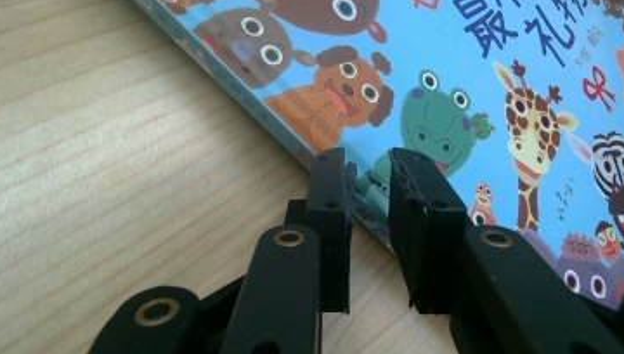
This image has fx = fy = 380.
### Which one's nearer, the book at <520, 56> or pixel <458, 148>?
pixel <458, 148>

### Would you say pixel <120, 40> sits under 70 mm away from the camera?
no

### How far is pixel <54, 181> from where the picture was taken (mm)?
99

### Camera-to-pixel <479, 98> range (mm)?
138

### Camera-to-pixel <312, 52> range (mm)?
113

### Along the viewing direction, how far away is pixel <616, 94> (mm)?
178

